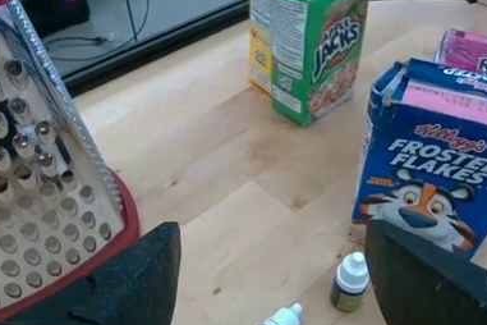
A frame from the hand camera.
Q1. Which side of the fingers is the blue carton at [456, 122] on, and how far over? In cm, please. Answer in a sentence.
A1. Relative to the jaws, the side-to-side position of the blue carton at [456, 122] is 9.2 cm right.

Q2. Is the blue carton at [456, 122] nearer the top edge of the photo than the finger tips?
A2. Yes.

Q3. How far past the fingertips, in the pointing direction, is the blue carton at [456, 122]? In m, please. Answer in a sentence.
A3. The forward offset of the blue carton at [456, 122] from the gripper's fingertips along the gripper's pointing direction is 0.088 m.

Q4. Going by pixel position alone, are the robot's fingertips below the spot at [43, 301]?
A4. No.

